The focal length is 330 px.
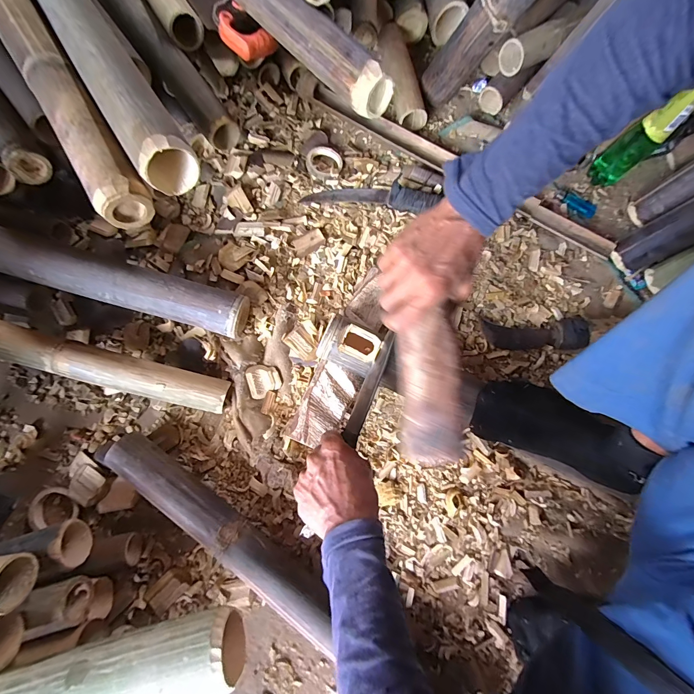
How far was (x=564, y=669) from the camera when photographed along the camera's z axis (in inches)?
12.28

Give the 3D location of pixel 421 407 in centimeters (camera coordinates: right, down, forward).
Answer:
(7.5, 6.2, 33.8)

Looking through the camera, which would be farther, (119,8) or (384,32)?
(384,32)

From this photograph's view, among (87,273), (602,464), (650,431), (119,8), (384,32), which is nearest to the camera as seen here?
(650,431)

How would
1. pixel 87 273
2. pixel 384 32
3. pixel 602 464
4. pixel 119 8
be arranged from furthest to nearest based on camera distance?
pixel 384 32 > pixel 119 8 > pixel 87 273 > pixel 602 464

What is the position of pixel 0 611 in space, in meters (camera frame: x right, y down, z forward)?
(-0.373, 0.285, 0.353)

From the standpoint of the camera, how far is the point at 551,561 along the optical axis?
0.519 meters

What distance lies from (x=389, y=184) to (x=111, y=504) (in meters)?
0.742

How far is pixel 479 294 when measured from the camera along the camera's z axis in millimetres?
612

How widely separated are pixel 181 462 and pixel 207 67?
71.5 cm

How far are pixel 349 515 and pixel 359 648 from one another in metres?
0.102

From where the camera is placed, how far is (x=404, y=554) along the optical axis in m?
0.509

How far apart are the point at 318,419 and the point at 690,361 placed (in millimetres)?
407

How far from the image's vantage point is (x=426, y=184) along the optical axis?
64.3 cm

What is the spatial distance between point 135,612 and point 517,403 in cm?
64.1

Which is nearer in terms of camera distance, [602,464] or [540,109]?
[540,109]

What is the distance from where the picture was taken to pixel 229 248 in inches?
23.47

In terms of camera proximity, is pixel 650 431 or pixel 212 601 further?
pixel 212 601

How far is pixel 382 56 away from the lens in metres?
0.696

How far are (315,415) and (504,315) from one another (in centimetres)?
38.4

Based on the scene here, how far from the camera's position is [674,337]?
250 millimetres

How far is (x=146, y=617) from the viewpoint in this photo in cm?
49.5

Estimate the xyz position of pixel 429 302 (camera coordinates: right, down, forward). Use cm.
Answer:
(8.3, -4.6, 33.2)
